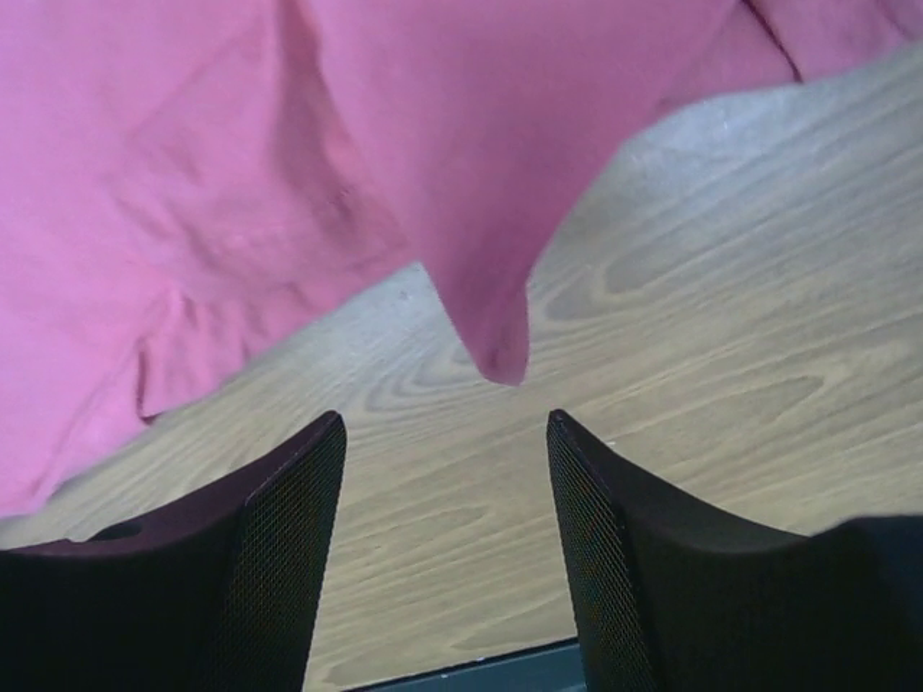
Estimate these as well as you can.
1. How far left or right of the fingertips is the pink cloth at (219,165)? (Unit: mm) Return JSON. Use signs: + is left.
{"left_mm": 76}
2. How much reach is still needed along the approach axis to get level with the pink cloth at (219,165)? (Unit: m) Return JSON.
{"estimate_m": 0.089}
